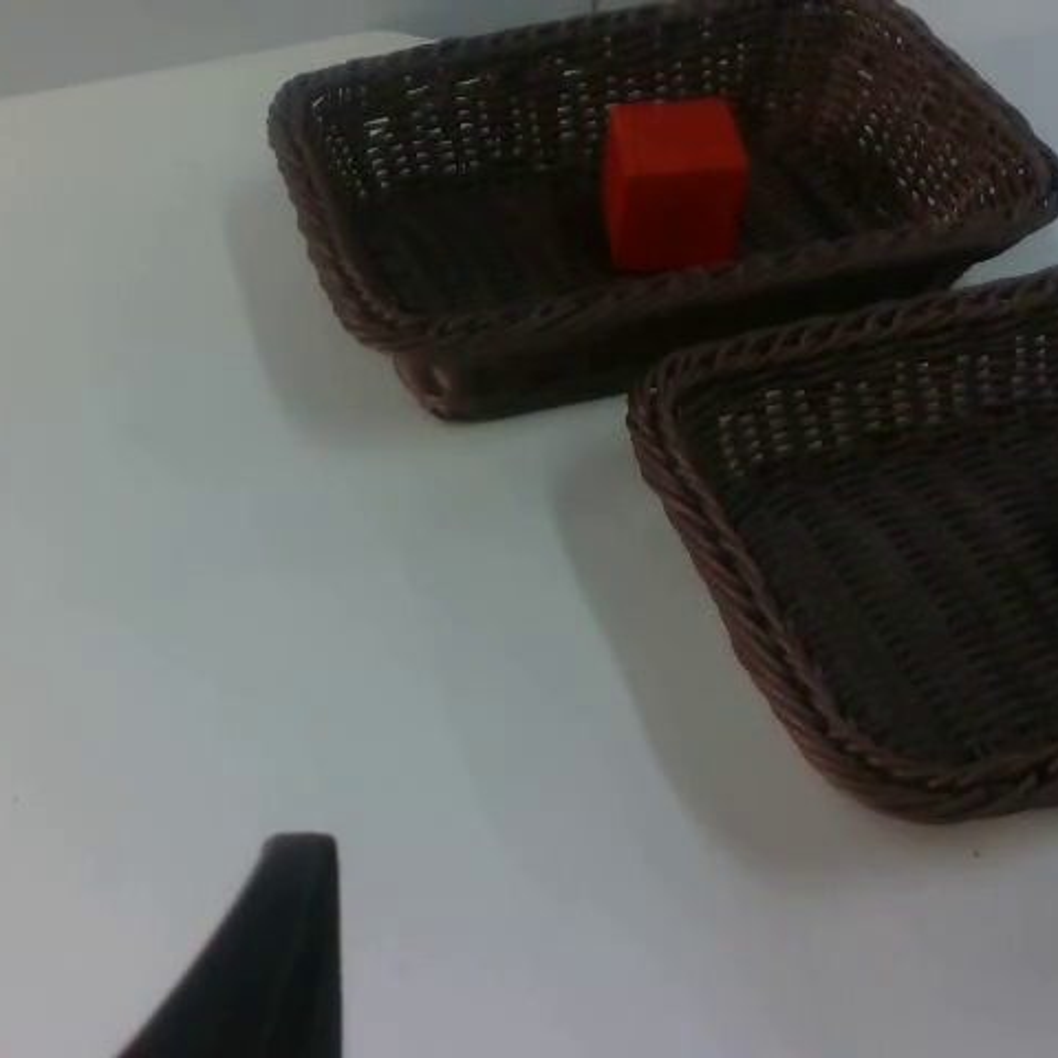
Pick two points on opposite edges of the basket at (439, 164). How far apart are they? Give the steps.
Real size ≈ 29.5 cm
Edges: (316, 265), (1011, 108)
Size in the image = √((1011 - 316)² + (265 - 108)²) = 713 px
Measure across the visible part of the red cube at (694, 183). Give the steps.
Real size ≈ 5.8 cm
Edges: (602, 189), (747, 181)
Size in the image = √((747 - 602)² + (189 - 181)²) = 145 px
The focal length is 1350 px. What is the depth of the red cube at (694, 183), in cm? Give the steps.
Distance from the camera = focal length × real size / size in the image = 1350 × 5.8 / 145 = 54.0 cm
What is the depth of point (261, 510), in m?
0.53
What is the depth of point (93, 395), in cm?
57.5
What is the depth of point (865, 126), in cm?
61.8
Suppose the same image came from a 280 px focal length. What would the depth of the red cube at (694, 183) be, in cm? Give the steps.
Distance from the camera = focal length × real size / size in the image = 280 × 5.8 / 145 = 11.2 cm
